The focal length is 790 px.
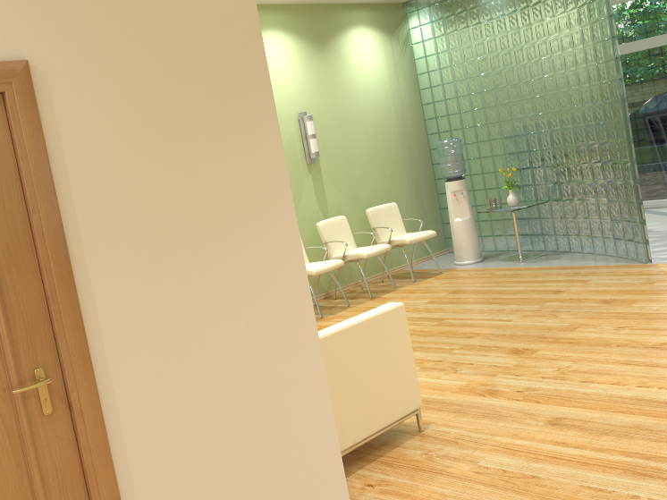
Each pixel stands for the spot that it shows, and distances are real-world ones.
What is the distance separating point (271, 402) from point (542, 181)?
6727 millimetres

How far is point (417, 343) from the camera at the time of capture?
643 centimetres

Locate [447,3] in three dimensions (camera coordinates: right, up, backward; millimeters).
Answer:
(1418, 3070, -9776)

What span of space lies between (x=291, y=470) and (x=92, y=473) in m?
0.90

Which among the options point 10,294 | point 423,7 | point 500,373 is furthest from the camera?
point 423,7

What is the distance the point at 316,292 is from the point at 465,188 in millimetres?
2274

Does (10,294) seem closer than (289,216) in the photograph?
Yes

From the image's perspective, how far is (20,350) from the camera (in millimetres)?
2516

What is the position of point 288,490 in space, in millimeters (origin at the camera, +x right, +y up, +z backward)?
(-184, -973, -3259)

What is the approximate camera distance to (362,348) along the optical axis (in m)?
4.20

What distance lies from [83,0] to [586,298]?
5.32 metres

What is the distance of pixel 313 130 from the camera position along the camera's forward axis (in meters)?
8.86

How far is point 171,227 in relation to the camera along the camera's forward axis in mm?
2911

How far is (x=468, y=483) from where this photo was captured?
3787 millimetres

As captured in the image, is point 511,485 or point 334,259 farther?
point 334,259

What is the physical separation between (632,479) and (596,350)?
196 centimetres

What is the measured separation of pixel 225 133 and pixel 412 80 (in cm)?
759

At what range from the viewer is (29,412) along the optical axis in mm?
2531

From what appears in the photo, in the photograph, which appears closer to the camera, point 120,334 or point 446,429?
point 120,334

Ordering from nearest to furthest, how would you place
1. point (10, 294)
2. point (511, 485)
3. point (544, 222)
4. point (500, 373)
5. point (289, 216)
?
point (10, 294) → point (289, 216) → point (511, 485) → point (500, 373) → point (544, 222)

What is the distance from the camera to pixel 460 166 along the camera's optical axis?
9422 mm

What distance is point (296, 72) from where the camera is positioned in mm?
8900

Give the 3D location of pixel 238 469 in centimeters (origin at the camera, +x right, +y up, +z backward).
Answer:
(-37, -84, -309)
